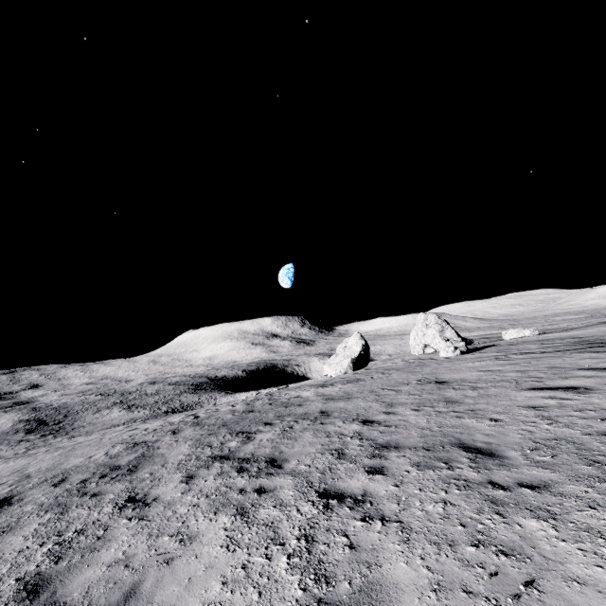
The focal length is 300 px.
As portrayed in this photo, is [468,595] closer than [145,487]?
Yes

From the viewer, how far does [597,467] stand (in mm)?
4355

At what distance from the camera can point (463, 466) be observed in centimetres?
502

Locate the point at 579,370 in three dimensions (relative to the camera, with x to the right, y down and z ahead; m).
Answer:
(9.53, 2.34, 10.46)

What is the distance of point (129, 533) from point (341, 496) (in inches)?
135

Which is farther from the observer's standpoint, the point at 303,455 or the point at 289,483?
the point at 303,455

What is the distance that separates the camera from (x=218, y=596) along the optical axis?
10.6ft

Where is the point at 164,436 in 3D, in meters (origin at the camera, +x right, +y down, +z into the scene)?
(-5.27, 5.09, 11.52)

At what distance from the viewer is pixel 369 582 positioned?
9.93 ft

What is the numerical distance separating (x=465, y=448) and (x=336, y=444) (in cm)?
275

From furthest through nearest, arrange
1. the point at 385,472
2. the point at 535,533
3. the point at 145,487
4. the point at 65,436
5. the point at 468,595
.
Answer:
the point at 65,436
the point at 145,487
the point at 385,472
the point at 535,533
the point at 468,595

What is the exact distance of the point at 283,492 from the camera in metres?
5.20

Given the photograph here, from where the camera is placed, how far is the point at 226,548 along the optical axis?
13.1 ft

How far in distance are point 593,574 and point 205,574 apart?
395cm

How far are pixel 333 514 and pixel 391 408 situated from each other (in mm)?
6050

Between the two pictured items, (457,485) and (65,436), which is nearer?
(457,485)

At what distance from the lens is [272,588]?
3.20 meters

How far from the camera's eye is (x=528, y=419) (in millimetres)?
6664

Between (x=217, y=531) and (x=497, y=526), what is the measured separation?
12.1 ft

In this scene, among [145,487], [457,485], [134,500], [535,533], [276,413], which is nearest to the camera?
[535,533]

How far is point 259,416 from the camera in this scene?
494 inches

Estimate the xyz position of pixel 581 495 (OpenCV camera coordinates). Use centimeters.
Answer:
(347, 240, 378)

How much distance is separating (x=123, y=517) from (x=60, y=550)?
909 millimetres
